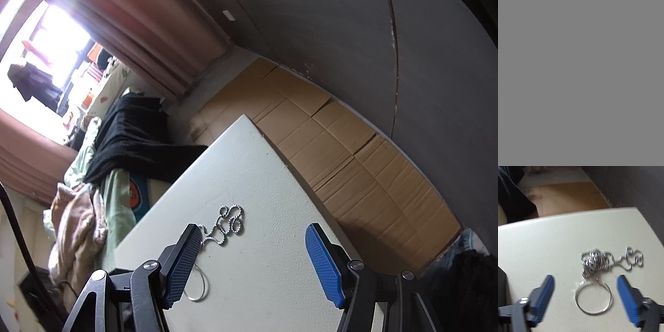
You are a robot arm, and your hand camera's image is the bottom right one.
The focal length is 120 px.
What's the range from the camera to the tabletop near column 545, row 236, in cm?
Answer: 19.4 cm
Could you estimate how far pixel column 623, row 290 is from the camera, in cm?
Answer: 9.4 cm
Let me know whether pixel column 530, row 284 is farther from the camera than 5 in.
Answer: yes
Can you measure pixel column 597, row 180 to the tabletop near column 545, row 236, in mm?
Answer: 1102 mm
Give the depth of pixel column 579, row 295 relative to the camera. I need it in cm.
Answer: 15.2 cm
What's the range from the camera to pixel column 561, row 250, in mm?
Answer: 184 mm
